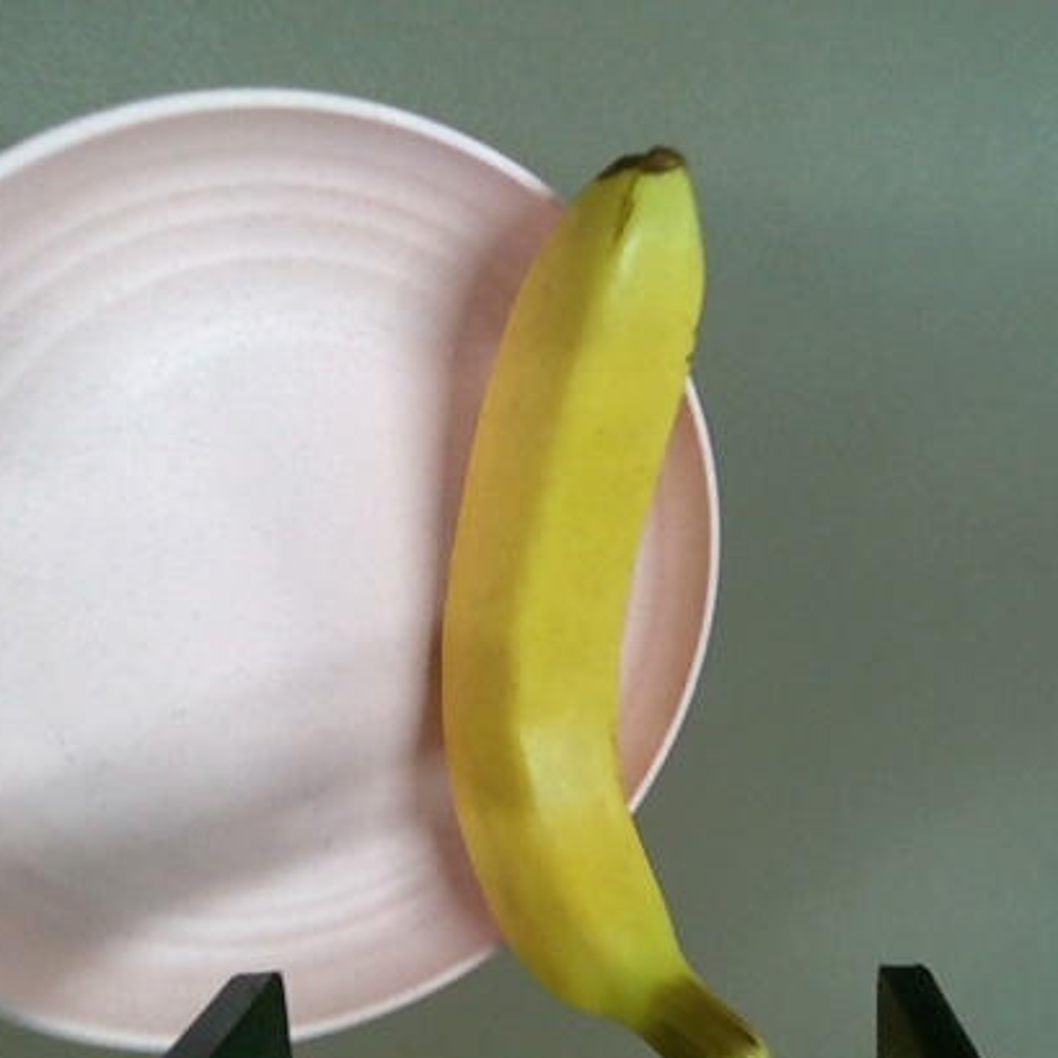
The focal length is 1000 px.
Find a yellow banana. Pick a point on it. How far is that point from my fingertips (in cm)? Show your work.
Where the fingertips would meet: at (584, 989), depth ≈ 16.4 cm
Yellow banana: at (567, 622), depth ≈ 21.2 cm
Forward = object depth - fingertip depth = 21.2 - 16.4 = 4.8 cm
Right of the fingertips ≈ -0.7 cm
Down from the fingertips ≈ -6.0 cm
Distance = sqrt(forward^2 + right^2 + down^2) = sqrt(4.8^2 + (-0.7)^2 + (-6.0)^2) = 7.7 cm
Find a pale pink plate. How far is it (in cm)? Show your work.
Position in the image: (130, 598)
Edges: (122, 1043), (200, 96)
Size in pixels = sqrt((200 - 122)^2 + (1043 - 96)^2) = 950 px
True size ≈ 18.2 cm
Distance from the camera = focal length * true size / size in pixels = 1000 * 18.2 / 950 = 19.2 cm
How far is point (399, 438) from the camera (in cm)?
21.8
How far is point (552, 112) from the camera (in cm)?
22.8
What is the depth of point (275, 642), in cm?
21.3
